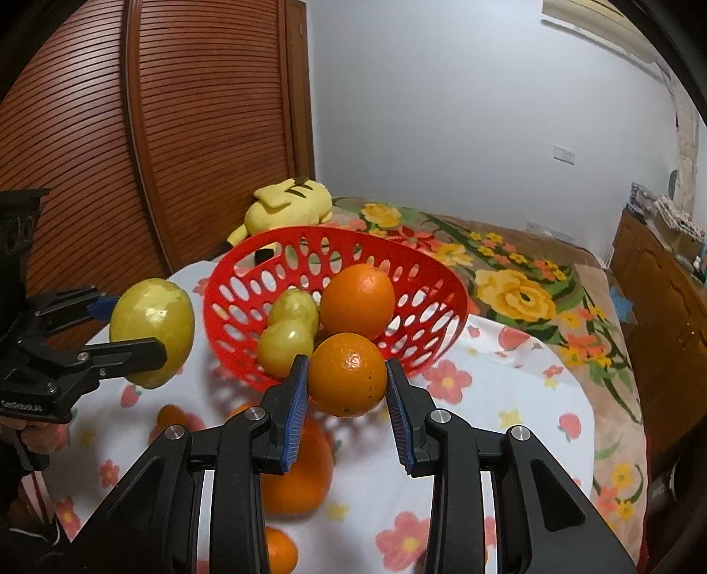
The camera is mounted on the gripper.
So if the orange at (347, 375) were to go to where the red basket at (446, 309) is, what's that move in the camera's left/right, up/down and forward/back? Answer: Right 94 millimetres, then up 16 millimetres, then forward 141 millimetres.
Would the orange at (347, 375) be too wide to fit between fingers spread 20 millimetres apart? Reply YES or NO. Answer: YES.
